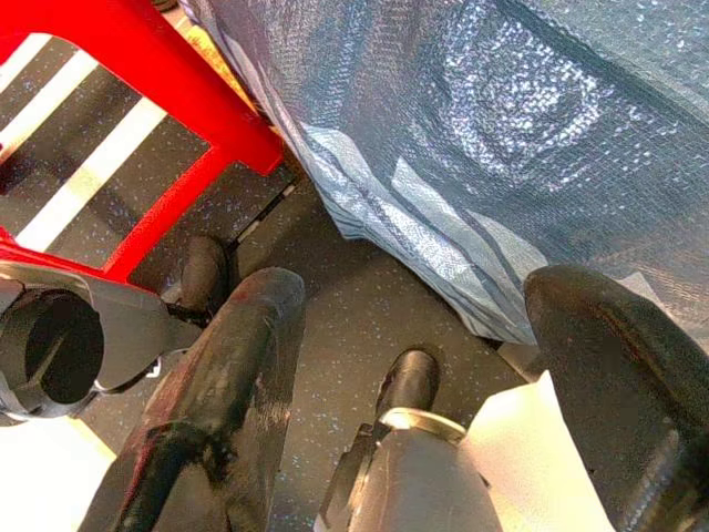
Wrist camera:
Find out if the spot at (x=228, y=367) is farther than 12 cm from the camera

Nope.

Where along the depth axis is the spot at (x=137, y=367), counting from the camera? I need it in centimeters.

42.8

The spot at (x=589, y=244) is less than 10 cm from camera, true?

Nope.

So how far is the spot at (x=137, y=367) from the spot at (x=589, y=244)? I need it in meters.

0.403

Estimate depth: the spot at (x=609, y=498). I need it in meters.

0.071

